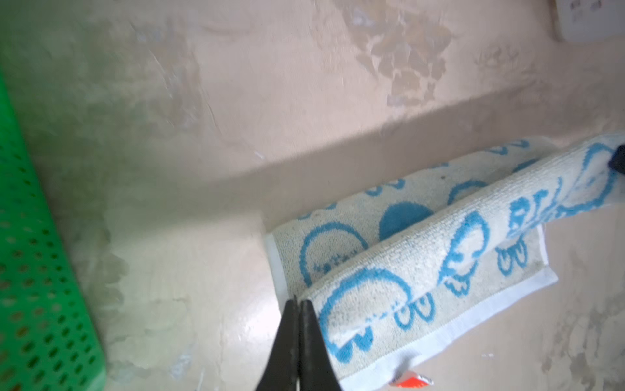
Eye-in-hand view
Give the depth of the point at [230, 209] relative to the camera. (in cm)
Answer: 17 cm.
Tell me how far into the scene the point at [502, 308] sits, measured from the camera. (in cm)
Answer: It's about 21 cm away.
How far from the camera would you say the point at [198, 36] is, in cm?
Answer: I'd estimate 17 cm.
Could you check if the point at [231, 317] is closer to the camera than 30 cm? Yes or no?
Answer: yes
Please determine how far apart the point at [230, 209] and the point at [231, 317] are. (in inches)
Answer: Close to 3 in.
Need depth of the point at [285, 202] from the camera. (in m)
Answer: It's roughly 0.18 m from the lens.
